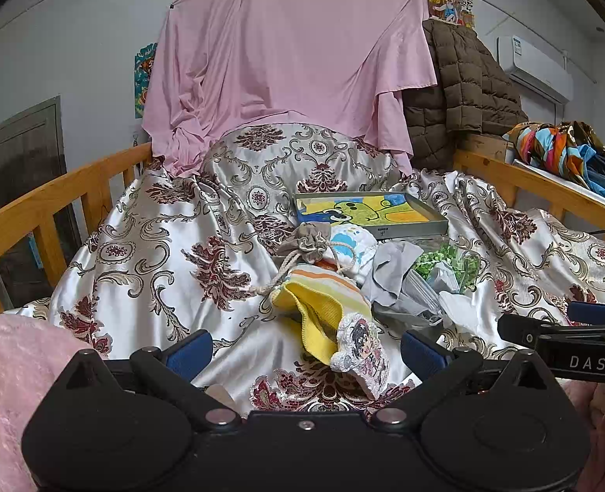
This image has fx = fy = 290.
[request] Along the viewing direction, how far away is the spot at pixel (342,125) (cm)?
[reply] 118.9 cm.
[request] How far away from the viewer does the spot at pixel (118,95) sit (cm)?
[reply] 104.1 cm.
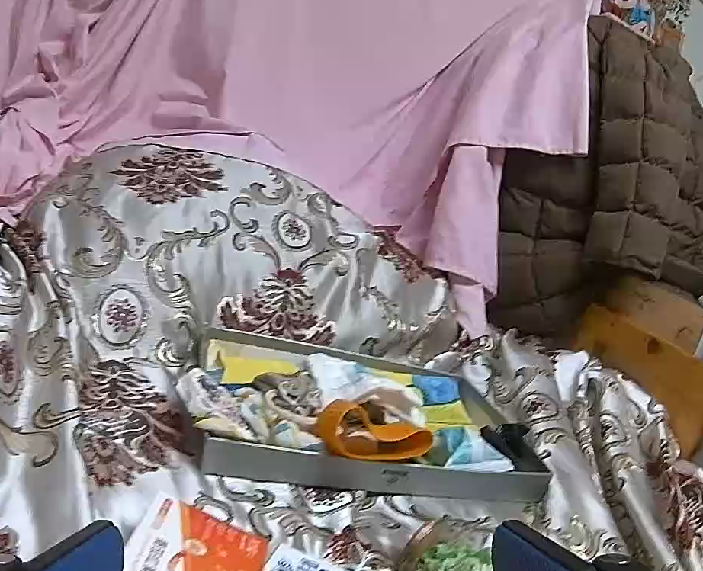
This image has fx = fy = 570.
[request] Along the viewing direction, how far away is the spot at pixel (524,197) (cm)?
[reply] 97.3 cm.
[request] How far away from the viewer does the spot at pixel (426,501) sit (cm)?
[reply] 47.7 cm.
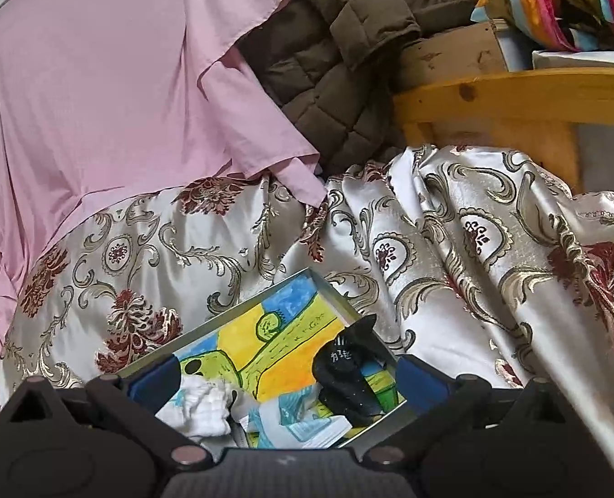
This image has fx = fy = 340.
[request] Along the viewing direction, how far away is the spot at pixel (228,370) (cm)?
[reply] 34.2 cm.
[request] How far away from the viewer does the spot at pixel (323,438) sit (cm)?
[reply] 18.8 cm.
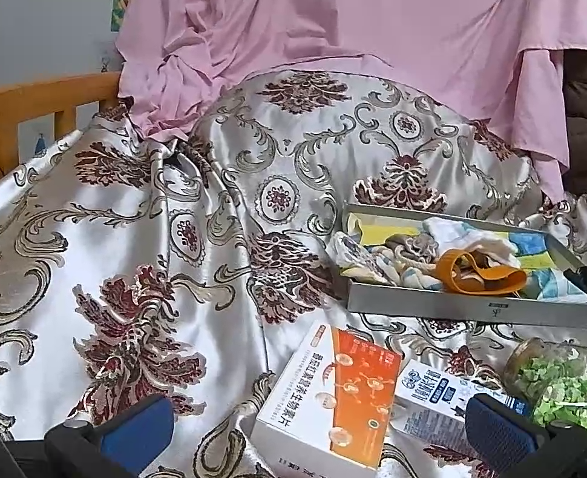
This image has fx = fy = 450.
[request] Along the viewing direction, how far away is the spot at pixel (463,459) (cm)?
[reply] 27.8 cm.
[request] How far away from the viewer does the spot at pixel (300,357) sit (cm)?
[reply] 29.6 cm.
